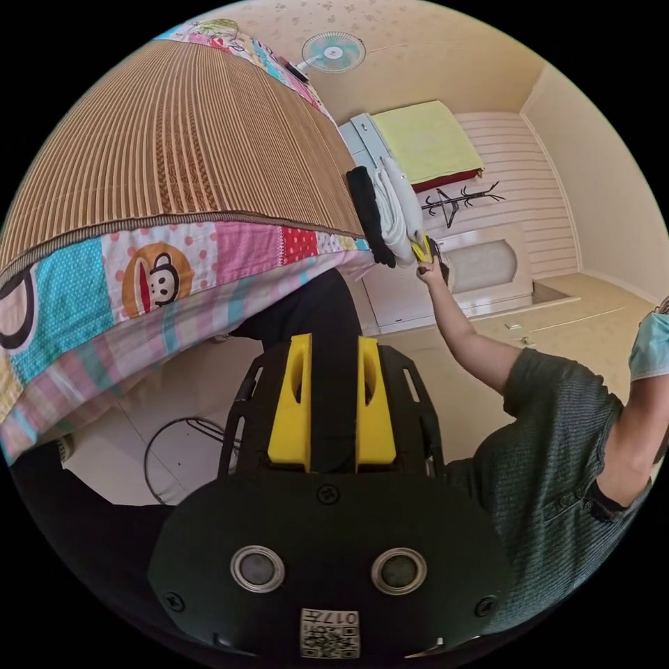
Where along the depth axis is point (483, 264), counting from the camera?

2.16 m

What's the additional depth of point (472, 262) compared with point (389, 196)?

1.54 m

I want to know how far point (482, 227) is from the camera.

1.90 m

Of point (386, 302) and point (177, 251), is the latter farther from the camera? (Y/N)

N

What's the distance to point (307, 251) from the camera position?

0.38 m

